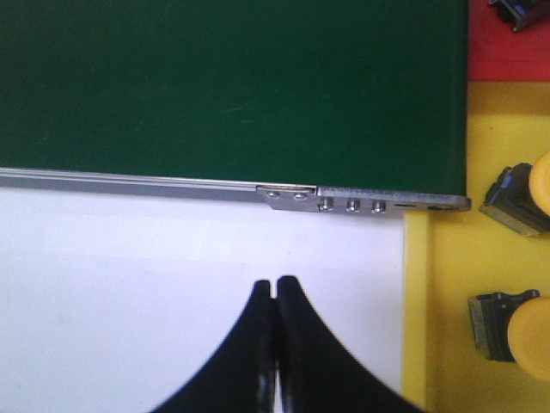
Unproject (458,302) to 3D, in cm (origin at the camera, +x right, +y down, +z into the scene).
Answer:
(11.9, 6.7, 27.2)

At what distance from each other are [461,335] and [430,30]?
0.184 metres

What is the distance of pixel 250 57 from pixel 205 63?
0.027m

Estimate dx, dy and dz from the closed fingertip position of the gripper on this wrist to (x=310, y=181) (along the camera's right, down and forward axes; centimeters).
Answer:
(1.8, -4.0, 11.4)

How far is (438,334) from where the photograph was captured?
0.269 m

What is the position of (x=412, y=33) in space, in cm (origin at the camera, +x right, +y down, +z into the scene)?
(7.8, -9.1, 23.8)

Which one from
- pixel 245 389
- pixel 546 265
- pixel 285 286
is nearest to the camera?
pixel 245 389

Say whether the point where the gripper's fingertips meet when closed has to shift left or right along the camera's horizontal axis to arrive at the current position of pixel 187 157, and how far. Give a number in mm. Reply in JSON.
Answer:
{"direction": "left", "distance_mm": 51}

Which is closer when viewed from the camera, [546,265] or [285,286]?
[285,286]

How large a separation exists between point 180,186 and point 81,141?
6.6 cm

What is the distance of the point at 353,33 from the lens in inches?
9.54

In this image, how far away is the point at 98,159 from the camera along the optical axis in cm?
24.8

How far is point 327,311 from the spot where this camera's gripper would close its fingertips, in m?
0.176

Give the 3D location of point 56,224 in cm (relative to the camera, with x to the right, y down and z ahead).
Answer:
(-16.2, 2.1, 32.0)

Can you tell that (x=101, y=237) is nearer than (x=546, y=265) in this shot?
No

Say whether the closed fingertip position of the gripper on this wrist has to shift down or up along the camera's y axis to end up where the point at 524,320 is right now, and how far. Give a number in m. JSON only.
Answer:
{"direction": "down", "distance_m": 0.026}

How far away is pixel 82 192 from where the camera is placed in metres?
0.323

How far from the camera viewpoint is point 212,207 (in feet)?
1.011

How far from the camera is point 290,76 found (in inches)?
9.55

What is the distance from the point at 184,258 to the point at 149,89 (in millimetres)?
120

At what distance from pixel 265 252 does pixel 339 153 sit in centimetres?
10.0

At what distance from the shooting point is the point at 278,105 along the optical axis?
0.240 meters

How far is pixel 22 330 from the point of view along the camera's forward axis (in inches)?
12.16

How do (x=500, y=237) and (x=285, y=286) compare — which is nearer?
(x=285, y=286)

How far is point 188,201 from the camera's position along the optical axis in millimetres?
311

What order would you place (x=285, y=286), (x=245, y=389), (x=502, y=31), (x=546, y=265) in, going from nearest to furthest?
(x=245, y=389) → (x=285, y=286) → (x=546, y=265) → (x=502, y=31)

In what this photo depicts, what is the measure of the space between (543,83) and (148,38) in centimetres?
24.3
